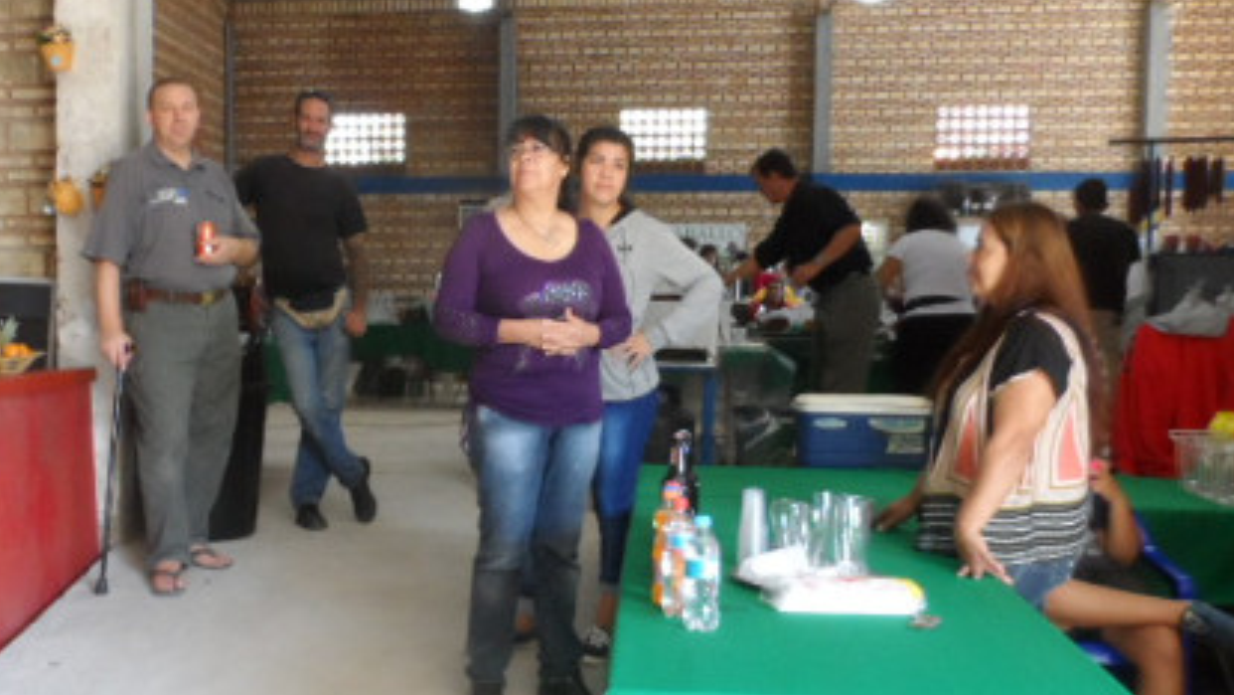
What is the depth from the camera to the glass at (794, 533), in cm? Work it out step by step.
Edge pixels: (802, 499), (805, 568)
Real size across the view ~ 16.3 cm
Apparent size = sqrt((805 - 802)**2 + (568 - 499)**2) = 69 px
Focal length ~ 1320 px
Distance from the camera = focal length * real size / apparent size = 1320 * 16.3 / 69 = 311.8 cm
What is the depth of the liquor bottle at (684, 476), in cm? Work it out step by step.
Edge pixels: (681, 427), (691, 514)
Real size across the view ~ 22.2 cm
Apparent size = sqrt((691 - 681)**2 + (514 - 427)**2) = 88 px
Distance from the camera = focal length * real size / apparent size = 1320 * 22.2 / 88 = 333.0 cm
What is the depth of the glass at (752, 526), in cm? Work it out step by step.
Edge pixels: (753, 487), (753, 558)
Real size across the view ~ 17.0 cm
Apparent size = 558 - 487 = 71 px
Distance from the camera = focal length * real size / apparent size = 1320 * 17.0 / 71 = 316.1 cm
